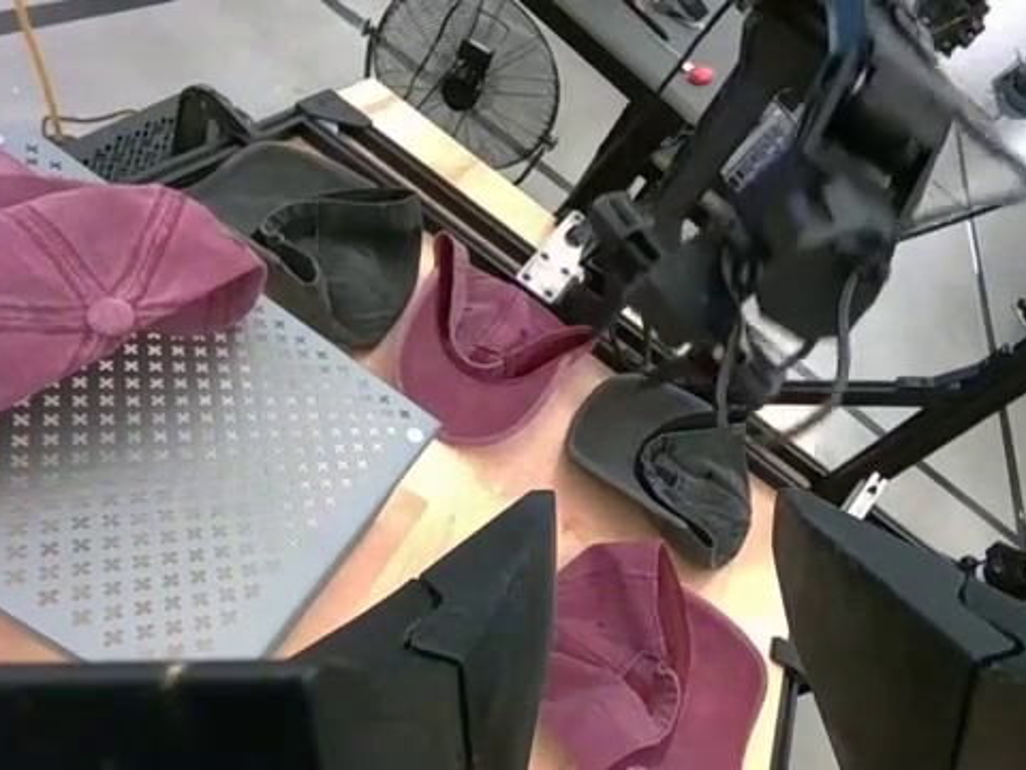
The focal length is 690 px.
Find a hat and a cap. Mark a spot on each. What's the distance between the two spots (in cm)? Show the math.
Hat: pixel (490, 345), depth ≈ 70.7 cm
Cap: pixel (650, 445), depth ≈ 72.2 cm
Difference in the image plane ≈ 19.4 cm
Depth difference = 72.2 - 70.7 = 1.5 cm
Straight-line distance = √(difference in the image plane² + depth difference²) = √(19.4² + 1.5²) = 19.5 cm
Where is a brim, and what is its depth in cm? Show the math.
Location: (479, 407)
Opposite edges: (404, 334), (533, 413)
Size in the image = √((533 - 404)² + (413 - 334)²) = 151 px
True size ≈ 14.2 cm
Depth = focal length · true size / size in the image = 690 · 14.2 / 151 = 64.9 cm
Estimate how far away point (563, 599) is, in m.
0.587
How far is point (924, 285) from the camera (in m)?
3.869
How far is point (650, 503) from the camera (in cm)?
66.2
